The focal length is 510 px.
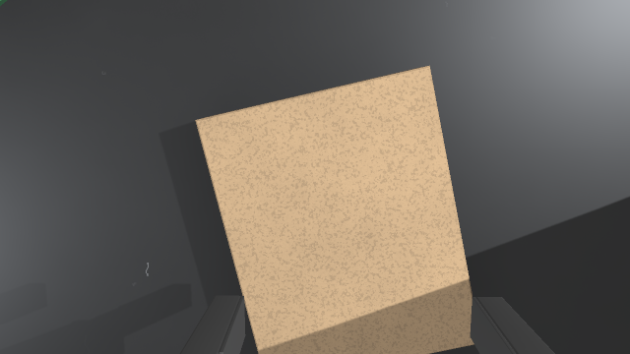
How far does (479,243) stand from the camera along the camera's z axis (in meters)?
0.296

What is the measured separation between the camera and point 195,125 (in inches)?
11.25

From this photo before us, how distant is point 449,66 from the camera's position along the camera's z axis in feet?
0.914

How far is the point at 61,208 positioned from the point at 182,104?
0.095 m

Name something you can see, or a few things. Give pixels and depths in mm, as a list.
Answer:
- box (344, 219): 260 mm

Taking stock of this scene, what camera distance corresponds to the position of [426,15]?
274 millimetres

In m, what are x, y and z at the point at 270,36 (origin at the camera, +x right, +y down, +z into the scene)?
(-0.024, -0.076, 0.277)

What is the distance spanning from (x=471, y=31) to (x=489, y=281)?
0.473 ft

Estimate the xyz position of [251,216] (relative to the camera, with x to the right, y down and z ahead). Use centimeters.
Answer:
(-3.3, 2.0, 26.0)

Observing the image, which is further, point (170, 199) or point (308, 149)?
point (170, 199)

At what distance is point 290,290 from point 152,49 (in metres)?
0.151

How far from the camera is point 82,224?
0.297 meters

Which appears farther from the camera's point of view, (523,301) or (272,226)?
(523,301)

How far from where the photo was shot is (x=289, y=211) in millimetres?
259

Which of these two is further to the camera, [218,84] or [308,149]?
[218,84]

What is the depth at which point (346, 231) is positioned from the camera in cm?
26.1

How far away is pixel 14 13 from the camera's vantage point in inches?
10.86

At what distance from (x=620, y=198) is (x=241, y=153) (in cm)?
21.6
